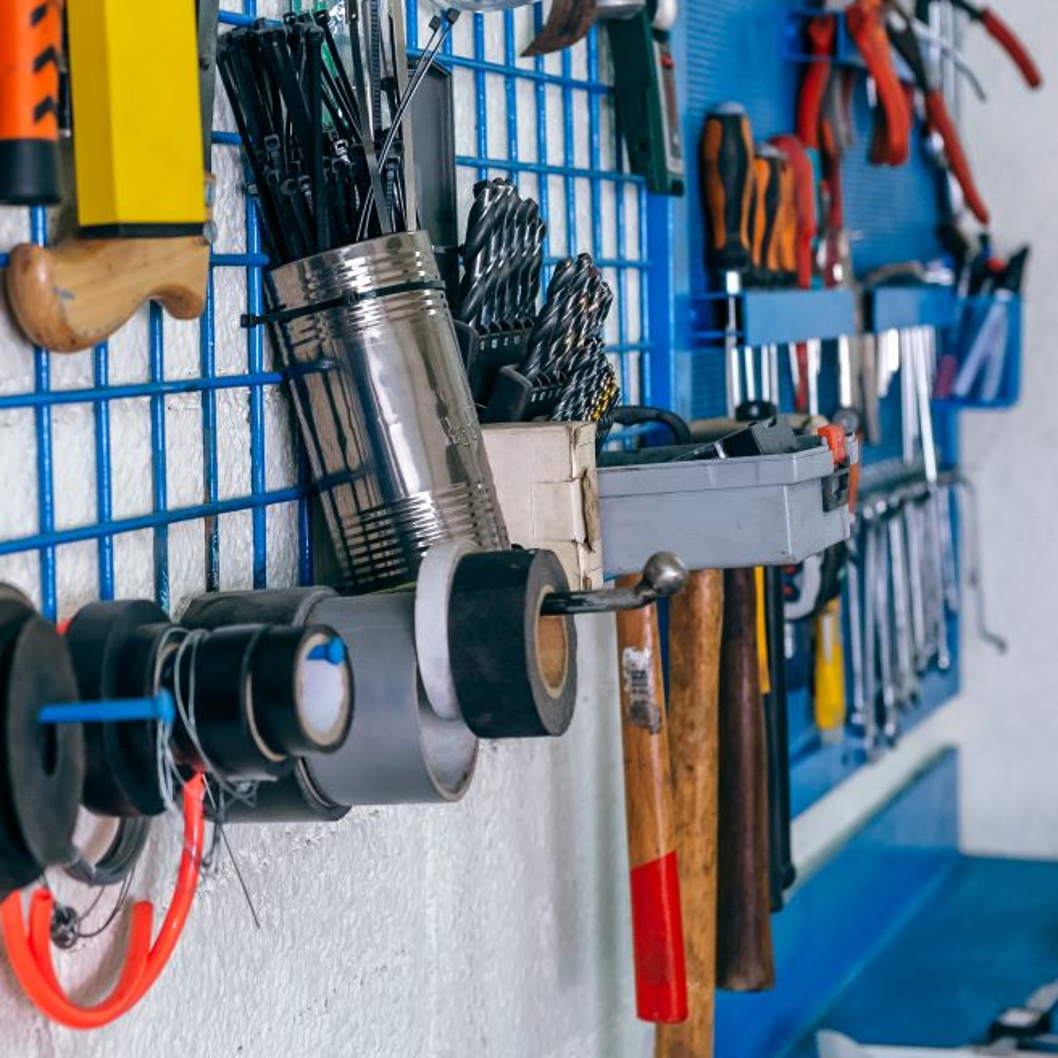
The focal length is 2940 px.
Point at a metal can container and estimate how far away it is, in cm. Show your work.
Location: (383, 407)
Edges: (345, 245), (418, 571)
Size in pixels = sqrt((418 - 345)^2 + (571 - 245)^2) = 334 px
True size ≈ 12.2 cm
Depth = focal length * true size / size in pixels = 2940 * 12.2 / 334 = 107.4 cm
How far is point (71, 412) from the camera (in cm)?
98.7
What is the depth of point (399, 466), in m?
1.076
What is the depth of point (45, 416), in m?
0.964
